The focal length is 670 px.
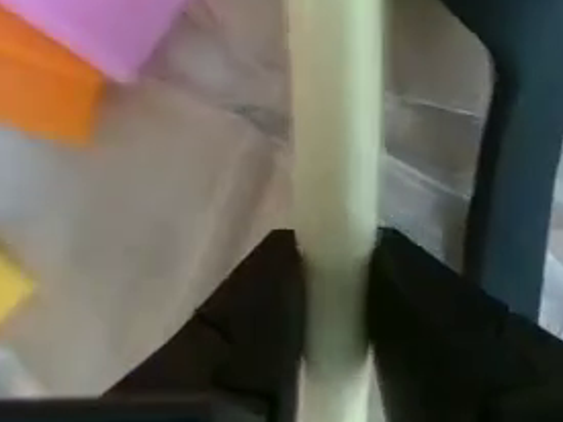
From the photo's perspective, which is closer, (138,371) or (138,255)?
(138,371)

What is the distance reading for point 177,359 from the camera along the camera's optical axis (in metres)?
0.07

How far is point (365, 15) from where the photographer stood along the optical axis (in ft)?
0.30

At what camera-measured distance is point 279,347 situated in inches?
2.73

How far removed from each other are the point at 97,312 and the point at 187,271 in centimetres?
1.8

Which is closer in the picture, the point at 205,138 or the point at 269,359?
the point at 269,359

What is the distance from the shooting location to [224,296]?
0.08 m

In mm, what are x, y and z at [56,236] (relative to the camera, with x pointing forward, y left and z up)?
(118, 40, -4)

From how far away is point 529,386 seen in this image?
0.06 m

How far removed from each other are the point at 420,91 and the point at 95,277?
73mm

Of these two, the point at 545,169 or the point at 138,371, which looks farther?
the point at 545,169

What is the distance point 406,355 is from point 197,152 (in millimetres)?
58

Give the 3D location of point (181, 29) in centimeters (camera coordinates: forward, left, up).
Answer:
(12.0, 1.8, 3.3)

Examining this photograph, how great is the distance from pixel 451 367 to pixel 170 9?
0.07 meters

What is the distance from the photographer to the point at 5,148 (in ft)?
0.38

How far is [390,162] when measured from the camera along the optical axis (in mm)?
134

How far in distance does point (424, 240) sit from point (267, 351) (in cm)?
7.7

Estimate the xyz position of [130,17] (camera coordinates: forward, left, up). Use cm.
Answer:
(10.9, 2.5, 3.2)

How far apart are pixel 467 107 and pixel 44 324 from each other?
9.2 centimetres

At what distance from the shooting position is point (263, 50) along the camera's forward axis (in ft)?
0.41

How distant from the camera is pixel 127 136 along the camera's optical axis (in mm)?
120
